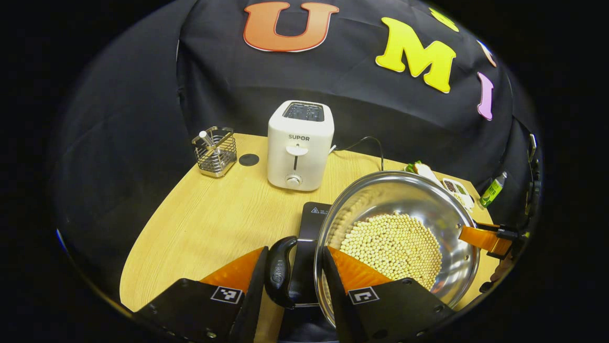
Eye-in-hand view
1. Camera-to-pot at [401, 239] range?
~19.9 centimetres.
2. Camera-to-black induction cooktop at [307, 233] range?
~22.3 centimetres.
3. Camera-to-point at [249, 285] range?
~7.6 centimetres.
4. Camera-to-black side handle at [279, 270] range?
~11.1 centimetres.
5. Camera-to-point at [391, 253] range?
~18.2 centimetres.
6. Camera-to-point at [307, 92] range?
~48.1 centimetres.
7. Is the point at [330, 160] farther from the camera than the point at [412, 162], or is it the other way around?
The point at [412, 162].
